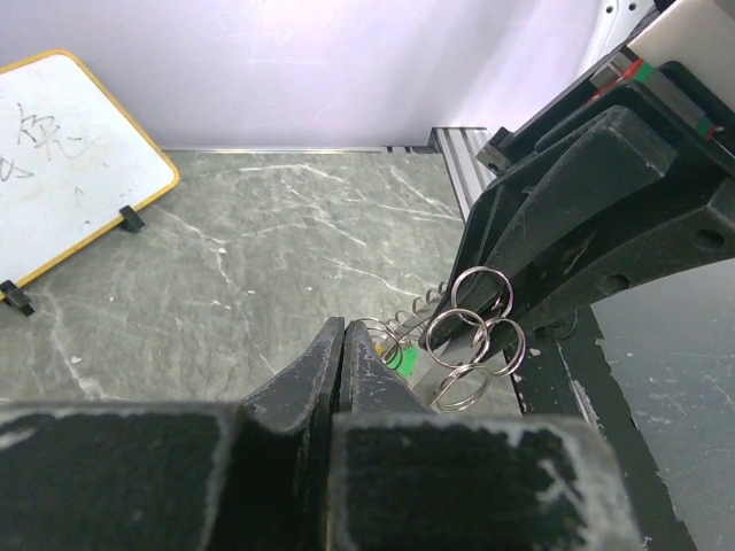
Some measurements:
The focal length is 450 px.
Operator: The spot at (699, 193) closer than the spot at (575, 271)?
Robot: yes
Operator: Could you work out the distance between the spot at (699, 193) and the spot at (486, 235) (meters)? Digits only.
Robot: 0.077
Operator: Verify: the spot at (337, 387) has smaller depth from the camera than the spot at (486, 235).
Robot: yes
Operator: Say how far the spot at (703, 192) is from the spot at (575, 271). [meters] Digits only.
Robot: 0.045
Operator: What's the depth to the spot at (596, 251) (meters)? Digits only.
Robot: 0.156
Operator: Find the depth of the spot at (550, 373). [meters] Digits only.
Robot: 0.484
